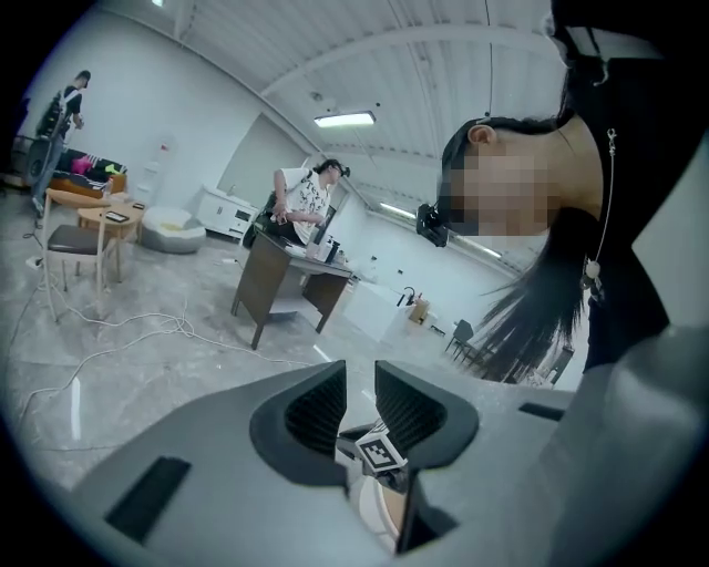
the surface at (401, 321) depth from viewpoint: 8.5 feet.
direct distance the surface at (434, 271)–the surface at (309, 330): 13.2 feet.
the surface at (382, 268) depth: 17.0 feet.
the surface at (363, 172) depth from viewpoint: 11.9 feet.
